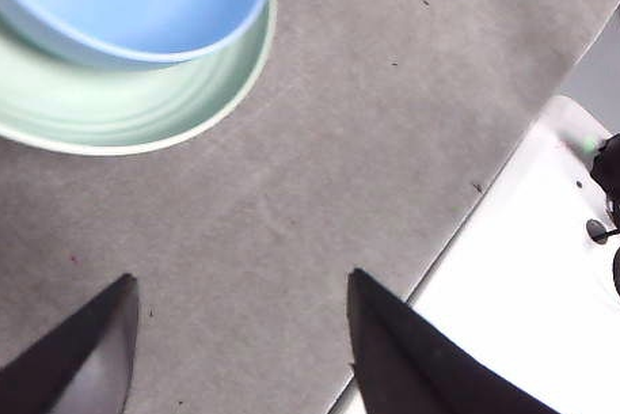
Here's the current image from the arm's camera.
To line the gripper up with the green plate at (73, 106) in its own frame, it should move 9.0cm left and 2.4cm down.
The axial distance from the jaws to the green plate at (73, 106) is 20.1cm.
